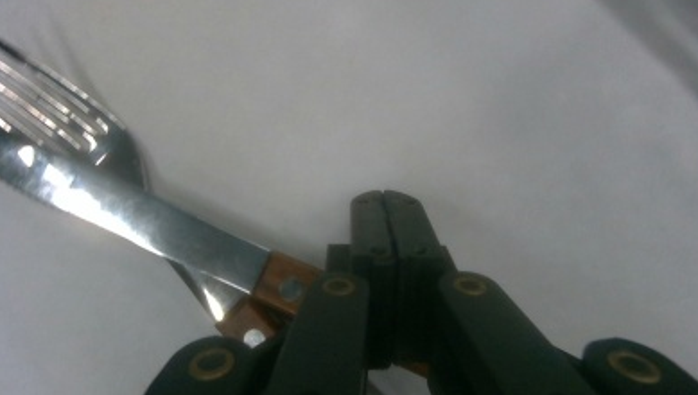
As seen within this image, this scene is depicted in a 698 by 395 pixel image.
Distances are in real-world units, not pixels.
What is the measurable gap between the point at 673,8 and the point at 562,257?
0.079 meters

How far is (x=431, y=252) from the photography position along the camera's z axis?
0.075 metres

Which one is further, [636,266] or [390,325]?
[636,266]

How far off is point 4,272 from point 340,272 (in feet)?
0.368

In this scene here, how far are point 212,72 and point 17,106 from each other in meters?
0.062

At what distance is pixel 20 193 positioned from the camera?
11.8cm

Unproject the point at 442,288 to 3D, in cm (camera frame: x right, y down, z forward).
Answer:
(1.7, 1.6, 6.9)

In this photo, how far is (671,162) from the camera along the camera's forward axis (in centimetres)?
10.9

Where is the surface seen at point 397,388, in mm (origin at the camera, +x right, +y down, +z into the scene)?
(13, 53, 108)

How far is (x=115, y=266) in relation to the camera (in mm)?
116

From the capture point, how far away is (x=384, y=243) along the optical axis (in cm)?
7.8

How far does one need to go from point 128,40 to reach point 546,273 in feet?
0.471

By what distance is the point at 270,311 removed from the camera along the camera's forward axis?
9.1 cm

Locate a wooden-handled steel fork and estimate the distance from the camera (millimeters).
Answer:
[78,126], 117 millimeters

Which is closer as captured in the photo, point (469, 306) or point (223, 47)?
point (469, 306)

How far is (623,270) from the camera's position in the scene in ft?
0.355

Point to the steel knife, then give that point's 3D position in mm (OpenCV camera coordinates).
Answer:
[137, 216], at (-60, 5, 110)

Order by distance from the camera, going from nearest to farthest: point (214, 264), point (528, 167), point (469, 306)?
1. point (469, 306)
2. point (214, 264)
3. point (528, 167)

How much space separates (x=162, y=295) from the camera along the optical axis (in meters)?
0.114
